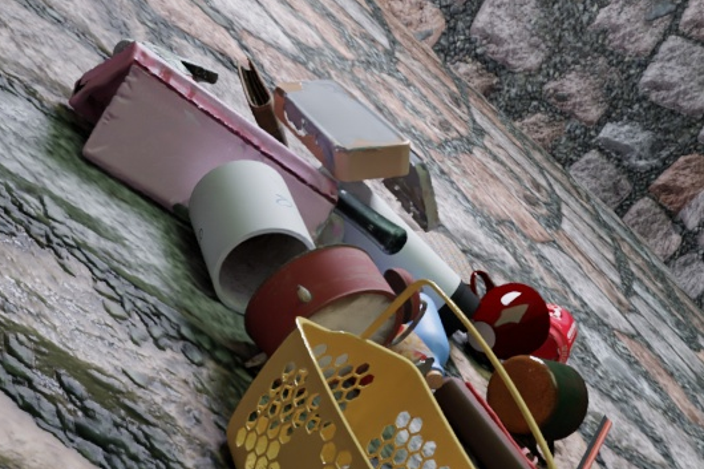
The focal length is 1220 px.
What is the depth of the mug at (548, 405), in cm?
125.5
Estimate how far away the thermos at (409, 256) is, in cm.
129.4
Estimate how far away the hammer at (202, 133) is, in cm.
117.0
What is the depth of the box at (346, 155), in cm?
118.9
